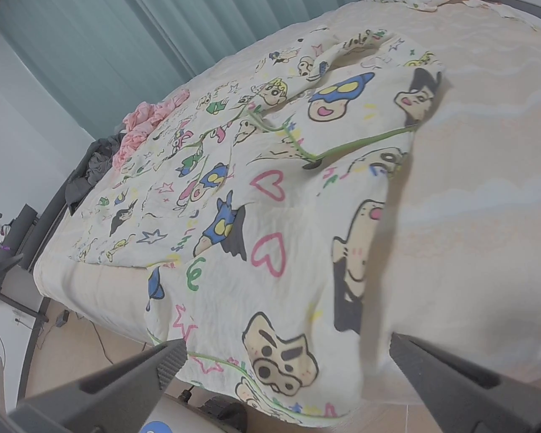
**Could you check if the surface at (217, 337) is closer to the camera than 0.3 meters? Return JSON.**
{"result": true}

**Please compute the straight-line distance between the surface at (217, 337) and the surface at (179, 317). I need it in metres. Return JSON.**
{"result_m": 0.040}

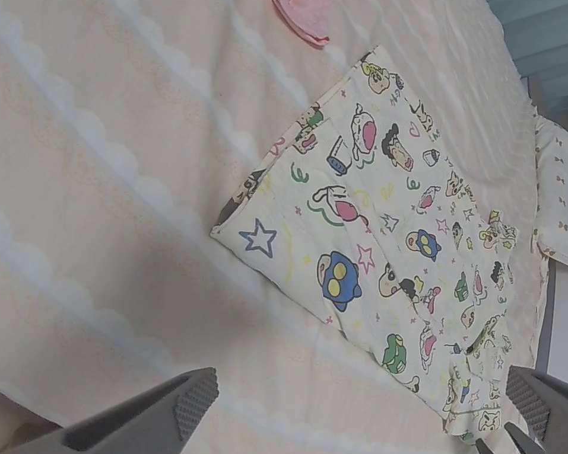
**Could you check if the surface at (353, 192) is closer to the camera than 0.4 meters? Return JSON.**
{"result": true}

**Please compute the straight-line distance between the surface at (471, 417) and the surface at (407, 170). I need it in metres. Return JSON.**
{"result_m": 0.381}

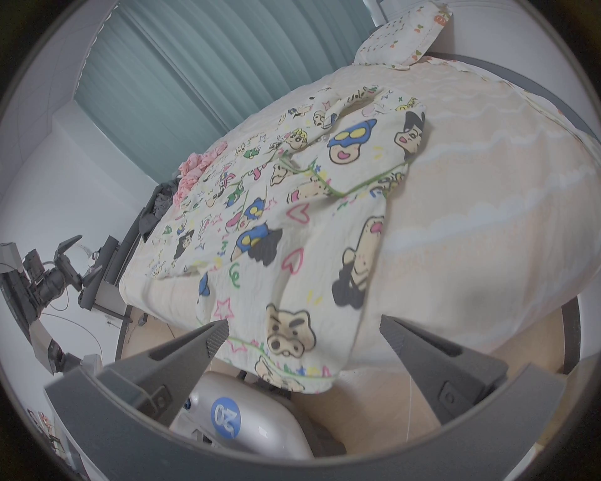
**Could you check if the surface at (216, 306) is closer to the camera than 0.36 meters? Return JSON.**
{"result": true}

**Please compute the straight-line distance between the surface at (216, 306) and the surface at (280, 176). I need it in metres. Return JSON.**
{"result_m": 0.166}

